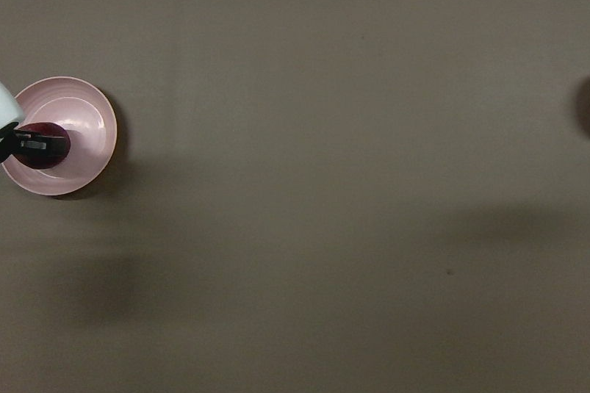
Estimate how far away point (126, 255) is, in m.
0.839
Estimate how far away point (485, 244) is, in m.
0.857
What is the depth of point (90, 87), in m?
0.874
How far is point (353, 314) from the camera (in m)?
0.841
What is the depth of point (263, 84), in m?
0.889
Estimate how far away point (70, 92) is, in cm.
87.2
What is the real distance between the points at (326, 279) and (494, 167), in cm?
34.7
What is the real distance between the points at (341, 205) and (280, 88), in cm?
23.2
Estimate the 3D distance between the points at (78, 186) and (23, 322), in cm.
23.3
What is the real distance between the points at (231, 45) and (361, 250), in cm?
42.7
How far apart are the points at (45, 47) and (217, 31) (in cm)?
30.6
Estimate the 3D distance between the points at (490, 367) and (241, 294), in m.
0.430
